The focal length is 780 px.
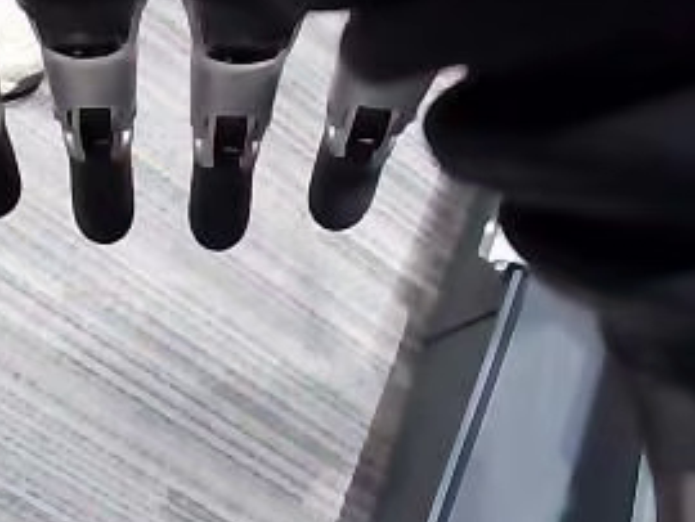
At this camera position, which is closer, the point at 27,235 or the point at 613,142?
the point at 613,142

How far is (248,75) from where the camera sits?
5.56 inches

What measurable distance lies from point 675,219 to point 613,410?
2.047ft

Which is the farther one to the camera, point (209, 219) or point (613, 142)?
point (209, 219)

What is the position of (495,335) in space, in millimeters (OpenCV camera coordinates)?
(113, 60, 644)

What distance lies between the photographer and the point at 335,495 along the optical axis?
0.642 metres

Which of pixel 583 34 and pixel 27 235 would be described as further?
pixel 27 235

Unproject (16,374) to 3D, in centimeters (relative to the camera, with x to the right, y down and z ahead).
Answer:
(-24.0, 7.9, 54.0)

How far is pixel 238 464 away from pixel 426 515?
15.6cm

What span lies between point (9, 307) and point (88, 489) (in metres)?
0.151

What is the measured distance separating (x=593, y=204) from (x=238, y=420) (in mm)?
575

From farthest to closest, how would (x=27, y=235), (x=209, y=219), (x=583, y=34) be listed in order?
1. (x=27, y=235)
2. (x=209, y=219)
3. (x=583, y=34)

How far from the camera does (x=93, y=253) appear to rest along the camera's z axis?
24.30 inches

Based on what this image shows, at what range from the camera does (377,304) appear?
0.753 meters

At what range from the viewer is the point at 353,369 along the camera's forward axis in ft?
2.320

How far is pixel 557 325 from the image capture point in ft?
2.167

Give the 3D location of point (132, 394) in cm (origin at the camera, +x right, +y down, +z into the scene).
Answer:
(-16.4, 10.1, 58.3)

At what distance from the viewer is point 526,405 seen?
24.09 inches

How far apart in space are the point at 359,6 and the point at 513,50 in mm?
14

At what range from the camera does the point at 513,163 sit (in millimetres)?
75

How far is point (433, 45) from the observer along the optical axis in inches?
2.87

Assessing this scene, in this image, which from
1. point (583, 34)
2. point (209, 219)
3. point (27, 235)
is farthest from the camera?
point (27, 235)

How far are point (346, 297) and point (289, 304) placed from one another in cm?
6.2
